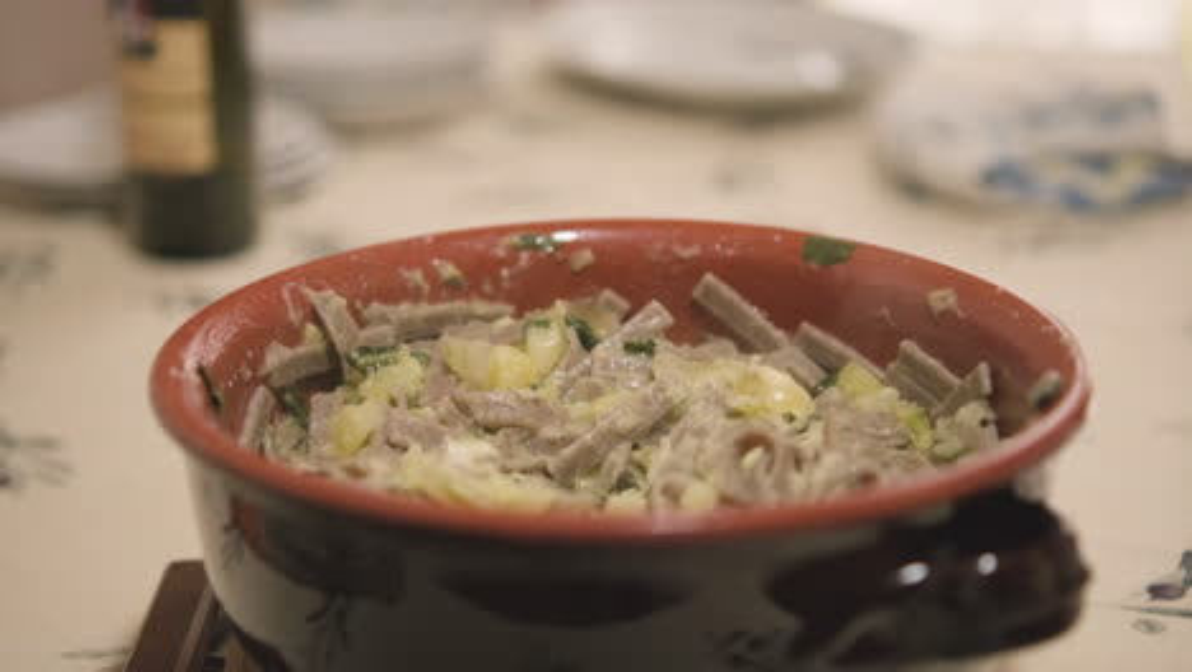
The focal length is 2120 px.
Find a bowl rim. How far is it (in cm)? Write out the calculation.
Position in the image: (599, 523)
Endpoints: (156, 416), (1058, 446)
Size in pixels = √((1058 - 156)² + (446 - 416)²) = 902 px
Actual size ≈ 24.3 cm
Depth = focal length × actual size / size in pixels = 2120 × 24.3 / 902 = 57.1 cm
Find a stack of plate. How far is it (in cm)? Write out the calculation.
Position in the image: (373, 59)
Endpoints: (253, 52), (485, 64)
Size in pixels = √((485 - 253)² + (64 - 52)²) = 232 px
Actual size ≈ 15.0 cm
Depth = focal length × actual size / size in pixels = 2120 × 15.0 / 232 = 137.1 cm
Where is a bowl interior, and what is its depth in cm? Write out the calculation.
Position in the image: (643, 273)
Endpoints: (184, 327), (1071, 342)
Size in pixels = √((1071 - 184)² + (342 - 327)²) = 887 px
Actual size ≈ 30.7 cm
Depth = focal length × actual size / size in pixels = 2120 × 30.7 / 887 = 73.4 cm
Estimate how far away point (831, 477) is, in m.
0.630
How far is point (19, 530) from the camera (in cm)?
81.0
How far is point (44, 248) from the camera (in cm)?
114.6
